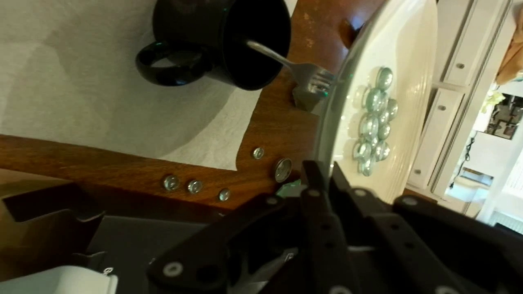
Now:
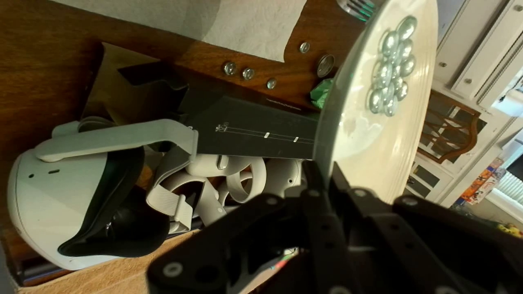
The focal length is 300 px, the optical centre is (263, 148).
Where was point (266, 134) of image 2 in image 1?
hidden
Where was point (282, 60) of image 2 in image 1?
[234, 168]
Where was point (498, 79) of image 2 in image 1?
[443, 168]
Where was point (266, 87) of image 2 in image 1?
[218, 200]
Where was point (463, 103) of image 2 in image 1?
[419, 192]
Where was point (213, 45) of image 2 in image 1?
[148, 158]
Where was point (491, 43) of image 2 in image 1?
[428, 137]
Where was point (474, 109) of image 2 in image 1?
[430, 197]
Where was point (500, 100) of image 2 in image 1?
[450, 187]
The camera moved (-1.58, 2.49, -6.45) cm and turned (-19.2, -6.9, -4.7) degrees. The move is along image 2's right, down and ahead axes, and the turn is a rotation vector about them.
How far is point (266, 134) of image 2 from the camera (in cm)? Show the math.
Same point in image 1: hidden, so can't triangulate
Estimated depth: about 44.1 cm
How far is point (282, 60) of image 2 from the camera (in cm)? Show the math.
Same point in image 1: (234, 168)
Lens distortion: small
With the camera's turn undone = (234, 168) rotated by (19.2, 6.9, 4.7) degrees = (273, 65)
Disparity in x = 273 - 282 = -9 px, too small to triangulate
Estimated depth: about 45.6 cm
